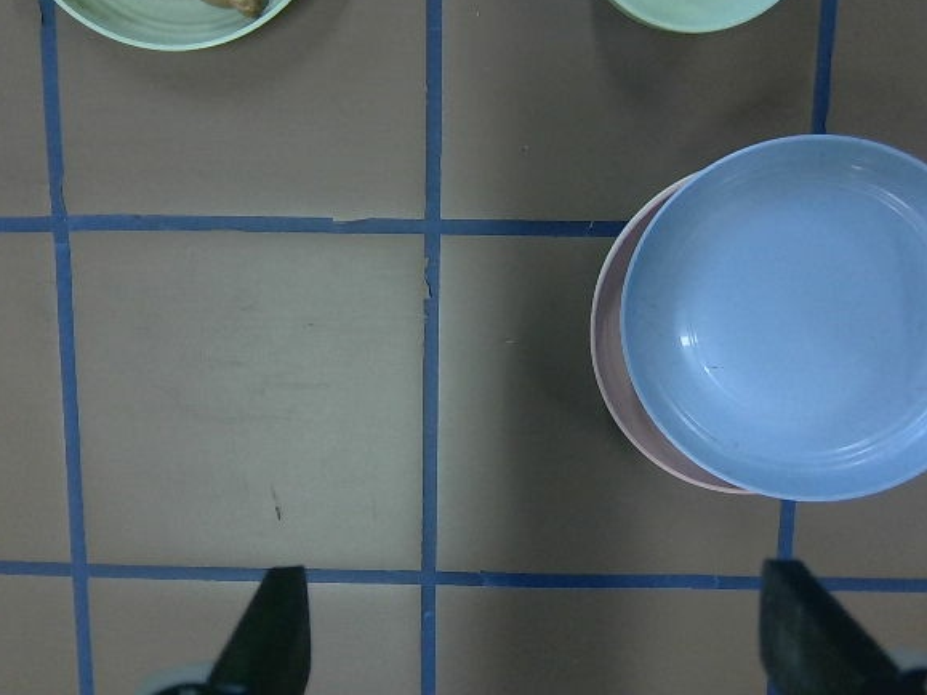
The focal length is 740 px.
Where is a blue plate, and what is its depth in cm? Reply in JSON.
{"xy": [799, 303], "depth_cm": 42.4}
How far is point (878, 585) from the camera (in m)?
0.507
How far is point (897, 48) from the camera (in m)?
0.459
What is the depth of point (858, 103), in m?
0.463
